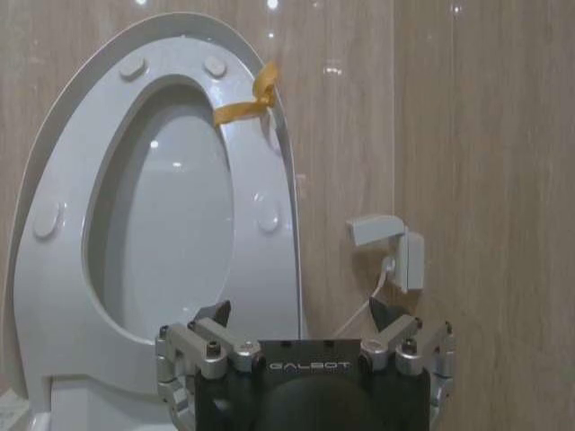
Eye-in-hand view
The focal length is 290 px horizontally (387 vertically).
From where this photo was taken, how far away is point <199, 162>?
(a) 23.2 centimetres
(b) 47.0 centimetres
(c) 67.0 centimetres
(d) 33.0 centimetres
(b)
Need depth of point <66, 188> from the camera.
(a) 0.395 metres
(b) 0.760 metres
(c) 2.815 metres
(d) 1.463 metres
(a)
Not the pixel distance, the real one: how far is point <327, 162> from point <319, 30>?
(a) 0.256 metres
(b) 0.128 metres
(a)
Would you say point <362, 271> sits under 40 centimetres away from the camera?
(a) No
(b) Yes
(a)
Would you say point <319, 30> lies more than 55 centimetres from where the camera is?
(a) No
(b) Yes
(b)
